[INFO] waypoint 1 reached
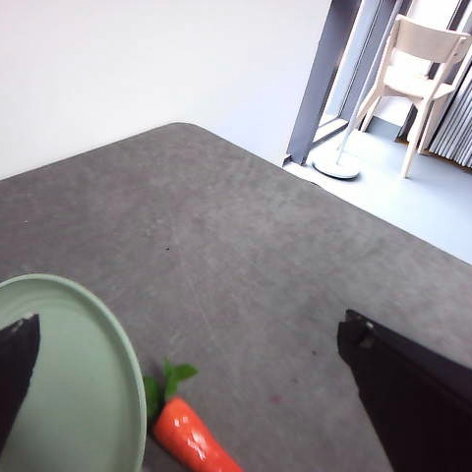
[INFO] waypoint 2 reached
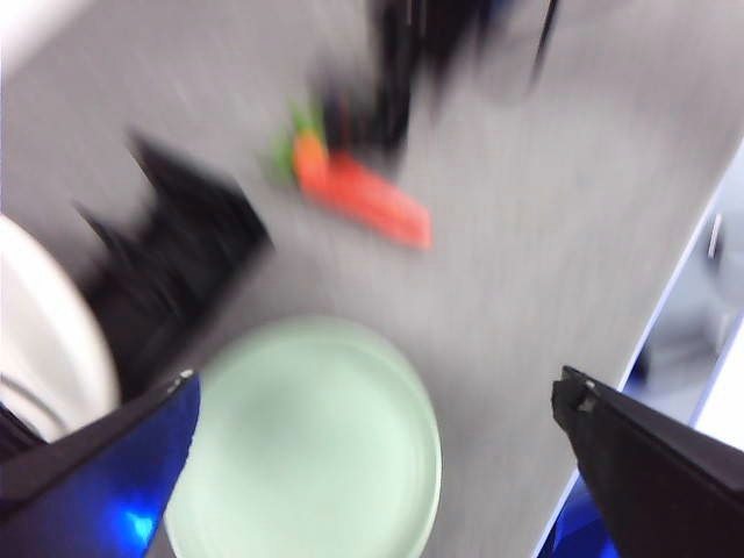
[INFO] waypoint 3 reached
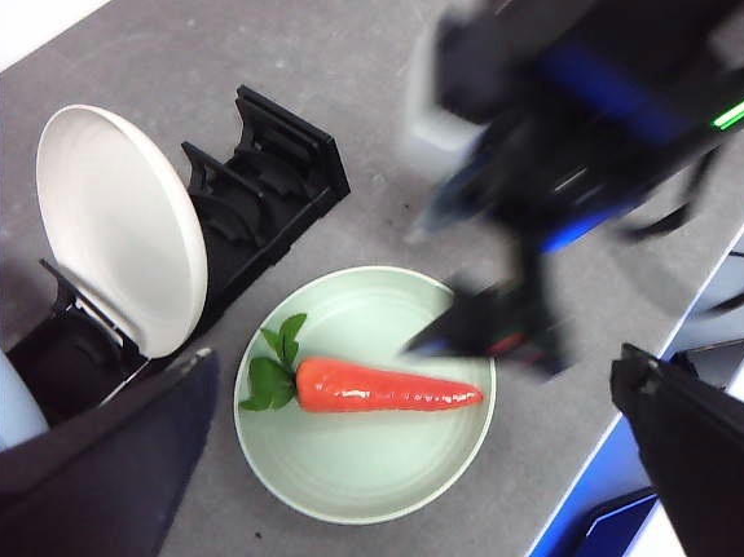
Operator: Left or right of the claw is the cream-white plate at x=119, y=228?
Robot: Left.
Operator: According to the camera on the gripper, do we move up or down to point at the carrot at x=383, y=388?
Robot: Down.
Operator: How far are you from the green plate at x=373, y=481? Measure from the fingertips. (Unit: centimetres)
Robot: 33.1 cm.
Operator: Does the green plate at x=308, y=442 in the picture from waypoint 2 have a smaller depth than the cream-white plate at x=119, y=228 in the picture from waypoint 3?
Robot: Yes.
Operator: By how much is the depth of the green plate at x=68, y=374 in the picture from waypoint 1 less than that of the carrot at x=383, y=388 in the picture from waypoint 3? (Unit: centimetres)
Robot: 7.8 cm.
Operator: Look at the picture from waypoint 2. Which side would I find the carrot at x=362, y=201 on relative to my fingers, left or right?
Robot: Left.
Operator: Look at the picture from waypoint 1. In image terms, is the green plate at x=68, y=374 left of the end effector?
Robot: Yes.
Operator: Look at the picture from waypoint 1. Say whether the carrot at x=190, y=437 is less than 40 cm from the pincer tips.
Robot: Yes.
